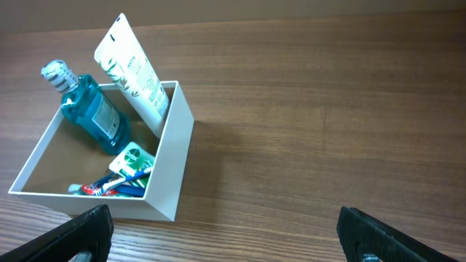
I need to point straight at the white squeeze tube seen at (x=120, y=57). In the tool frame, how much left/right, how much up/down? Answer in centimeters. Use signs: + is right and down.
(-12.7, -3.5)
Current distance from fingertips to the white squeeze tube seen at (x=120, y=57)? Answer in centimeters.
24.4
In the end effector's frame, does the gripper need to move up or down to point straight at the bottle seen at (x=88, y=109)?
down
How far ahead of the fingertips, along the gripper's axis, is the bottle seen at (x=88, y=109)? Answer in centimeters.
24.6
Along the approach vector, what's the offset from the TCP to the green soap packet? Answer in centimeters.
25.0
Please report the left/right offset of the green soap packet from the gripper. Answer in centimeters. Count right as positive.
-15.7
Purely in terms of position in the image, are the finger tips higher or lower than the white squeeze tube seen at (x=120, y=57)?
Lower.
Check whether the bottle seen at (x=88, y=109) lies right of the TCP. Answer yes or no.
No.
